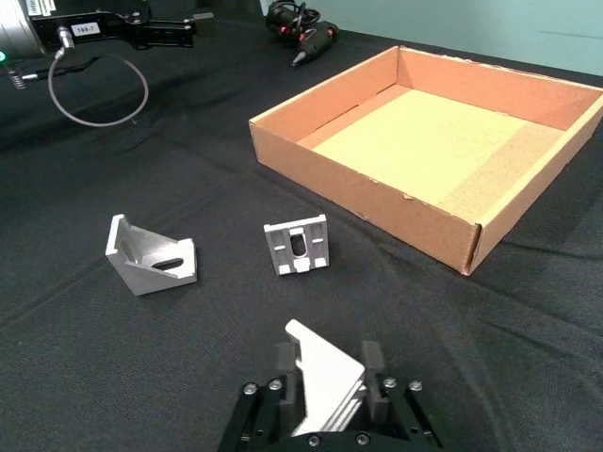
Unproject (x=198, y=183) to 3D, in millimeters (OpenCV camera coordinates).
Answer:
(-87, -37, 314)

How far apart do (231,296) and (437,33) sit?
75.2cm

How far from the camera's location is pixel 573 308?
19.5 cm

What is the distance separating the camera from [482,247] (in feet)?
0.68

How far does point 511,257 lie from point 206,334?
18.5cm

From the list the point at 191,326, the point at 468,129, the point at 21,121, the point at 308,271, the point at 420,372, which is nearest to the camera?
the point at 420,372

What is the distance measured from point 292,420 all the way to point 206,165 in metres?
0.25

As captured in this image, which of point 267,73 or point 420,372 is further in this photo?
point 267,73

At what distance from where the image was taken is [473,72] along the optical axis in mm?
345

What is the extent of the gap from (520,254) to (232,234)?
7.36 inches

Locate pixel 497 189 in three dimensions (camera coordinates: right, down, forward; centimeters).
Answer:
(14.3, -2.7, 26.8)

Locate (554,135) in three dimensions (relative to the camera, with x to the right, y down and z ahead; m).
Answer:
(0.216, -0.078, 0.313)

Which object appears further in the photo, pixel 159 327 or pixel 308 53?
pixel 308 53

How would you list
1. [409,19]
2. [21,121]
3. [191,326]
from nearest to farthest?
[191,326] < [21,121] < [409,19]

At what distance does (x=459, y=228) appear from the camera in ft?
0.66

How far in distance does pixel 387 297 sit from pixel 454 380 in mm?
55

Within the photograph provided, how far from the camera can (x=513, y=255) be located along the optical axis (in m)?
0.22

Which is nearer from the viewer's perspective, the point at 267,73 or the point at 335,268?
the point at 335,268

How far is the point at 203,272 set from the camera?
0.787ft

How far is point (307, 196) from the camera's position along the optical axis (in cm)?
28.5

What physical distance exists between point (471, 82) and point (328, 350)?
31.4 centimetres

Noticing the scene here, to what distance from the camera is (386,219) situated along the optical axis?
24.1 cm

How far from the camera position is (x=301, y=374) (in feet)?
0.48
